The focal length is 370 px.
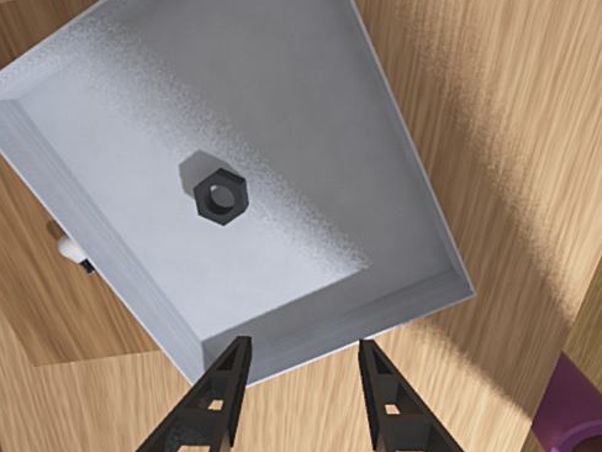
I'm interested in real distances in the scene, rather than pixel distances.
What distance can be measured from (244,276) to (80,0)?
0.245 metres

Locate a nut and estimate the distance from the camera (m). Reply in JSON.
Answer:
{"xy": [214, 208], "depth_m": 0.306}

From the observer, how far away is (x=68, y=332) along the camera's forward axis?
1.235ft

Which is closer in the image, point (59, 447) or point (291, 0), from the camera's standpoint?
point (291, 0)

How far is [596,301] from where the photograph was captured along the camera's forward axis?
124.5cm

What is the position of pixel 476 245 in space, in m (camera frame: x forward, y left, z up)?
(0.325, -0.156, -0.017)

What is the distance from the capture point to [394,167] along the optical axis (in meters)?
0.299

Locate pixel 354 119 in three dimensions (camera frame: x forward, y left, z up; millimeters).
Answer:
(287, -42, 83)

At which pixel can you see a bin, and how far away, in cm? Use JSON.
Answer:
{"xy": [254, 117], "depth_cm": 28.9}

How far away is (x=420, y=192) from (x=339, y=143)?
79mm

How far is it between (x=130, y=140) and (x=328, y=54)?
17.0cm

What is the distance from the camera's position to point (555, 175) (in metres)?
0.300

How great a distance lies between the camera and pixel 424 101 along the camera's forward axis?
0.929ft

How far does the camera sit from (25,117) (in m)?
0.291

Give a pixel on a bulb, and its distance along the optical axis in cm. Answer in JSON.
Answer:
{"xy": [74, 253], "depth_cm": 32.0}

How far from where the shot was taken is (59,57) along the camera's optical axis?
26.2 cm

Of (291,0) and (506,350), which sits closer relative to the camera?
(291,0)

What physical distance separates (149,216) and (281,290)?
5.32 inches

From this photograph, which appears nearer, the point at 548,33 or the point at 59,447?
the point at 548,33

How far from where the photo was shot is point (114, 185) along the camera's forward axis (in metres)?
0.314
